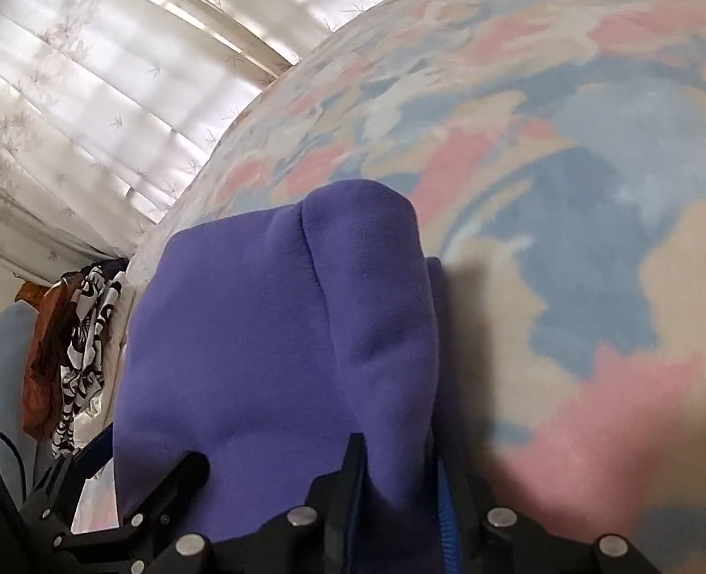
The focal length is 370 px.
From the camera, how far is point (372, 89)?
1.314 ft

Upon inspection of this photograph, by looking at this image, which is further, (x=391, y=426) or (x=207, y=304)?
(x=207, y=304)

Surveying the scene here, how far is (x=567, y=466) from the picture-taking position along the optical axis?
91 mm

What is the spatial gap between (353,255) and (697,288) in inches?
4.94

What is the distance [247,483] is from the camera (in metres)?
0.139

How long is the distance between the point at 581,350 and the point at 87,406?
0.628 m

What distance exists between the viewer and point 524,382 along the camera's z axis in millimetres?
118

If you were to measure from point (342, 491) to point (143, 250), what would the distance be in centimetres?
135.9

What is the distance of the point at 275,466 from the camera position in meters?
0.136

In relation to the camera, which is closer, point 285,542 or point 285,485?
point 285,542

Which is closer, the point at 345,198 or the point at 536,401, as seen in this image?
the point at 536,401

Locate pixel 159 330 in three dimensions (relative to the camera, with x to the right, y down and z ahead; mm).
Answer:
(-108, 20, 186)

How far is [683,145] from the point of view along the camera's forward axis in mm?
110

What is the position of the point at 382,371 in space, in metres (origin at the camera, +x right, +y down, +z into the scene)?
(0.009, 0.027, 0.118)

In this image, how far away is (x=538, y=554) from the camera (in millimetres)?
53

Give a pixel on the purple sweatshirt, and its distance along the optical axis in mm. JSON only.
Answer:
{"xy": [256, 344], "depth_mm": 152}

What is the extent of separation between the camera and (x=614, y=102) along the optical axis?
15.0cm

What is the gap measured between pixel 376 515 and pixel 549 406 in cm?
6.8
